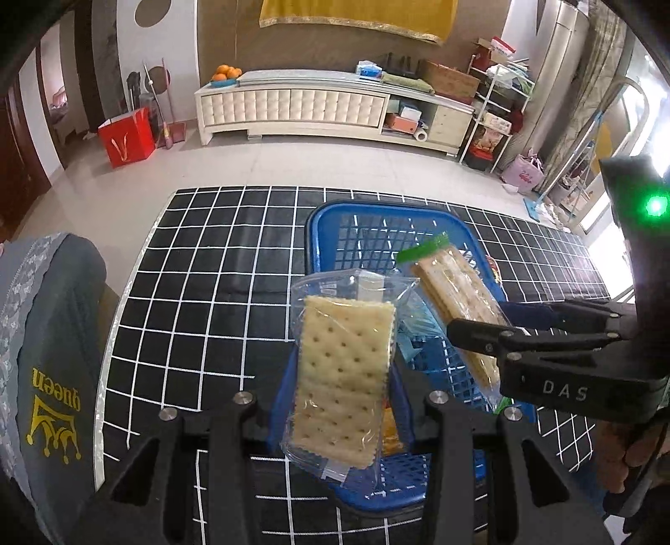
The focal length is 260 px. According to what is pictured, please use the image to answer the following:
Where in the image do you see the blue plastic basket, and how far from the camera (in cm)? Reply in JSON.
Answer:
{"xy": [335, 221], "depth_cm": 25.3}

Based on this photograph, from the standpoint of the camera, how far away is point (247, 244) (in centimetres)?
36.6

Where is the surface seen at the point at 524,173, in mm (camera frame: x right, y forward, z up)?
(1330, 1371, 777)

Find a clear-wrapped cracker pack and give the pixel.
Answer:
(344, 369)

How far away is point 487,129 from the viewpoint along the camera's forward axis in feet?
4.182

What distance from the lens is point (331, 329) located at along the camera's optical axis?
0.107 metres

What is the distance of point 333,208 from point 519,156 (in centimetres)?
191.2

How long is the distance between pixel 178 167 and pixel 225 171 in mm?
353

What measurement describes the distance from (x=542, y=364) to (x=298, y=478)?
0.251 metres

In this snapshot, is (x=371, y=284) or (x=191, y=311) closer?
(x=371, y=284)

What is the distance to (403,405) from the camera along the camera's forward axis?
78mm

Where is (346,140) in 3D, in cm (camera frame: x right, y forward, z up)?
(4.4, 146.0, 89.5)

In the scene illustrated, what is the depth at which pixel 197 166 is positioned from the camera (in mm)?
1194

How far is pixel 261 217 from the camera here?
0.400m

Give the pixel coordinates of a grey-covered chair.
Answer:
(55,335)

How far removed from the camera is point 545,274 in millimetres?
425

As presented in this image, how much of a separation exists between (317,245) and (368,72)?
149.1cm

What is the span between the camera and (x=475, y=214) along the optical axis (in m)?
0.489

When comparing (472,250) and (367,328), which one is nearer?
(367,328)
